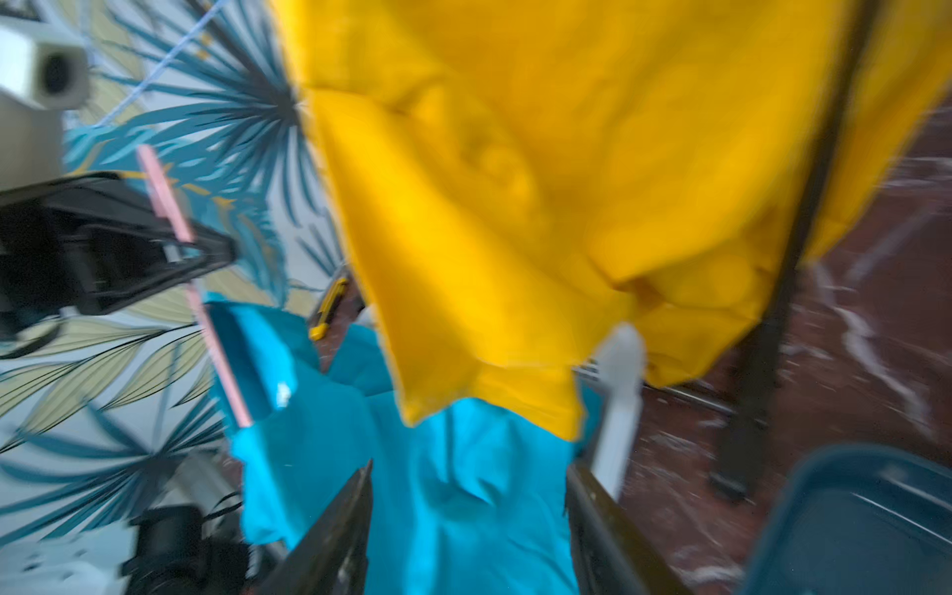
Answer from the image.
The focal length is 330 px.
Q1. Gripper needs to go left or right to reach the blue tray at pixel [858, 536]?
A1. Right, I think.

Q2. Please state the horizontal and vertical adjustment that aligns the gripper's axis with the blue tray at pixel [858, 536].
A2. The gripper should go 27.8 centimeters to the right and 16.4 centimeters down.

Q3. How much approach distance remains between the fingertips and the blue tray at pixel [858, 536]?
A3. Close to 8.1 centimeters.

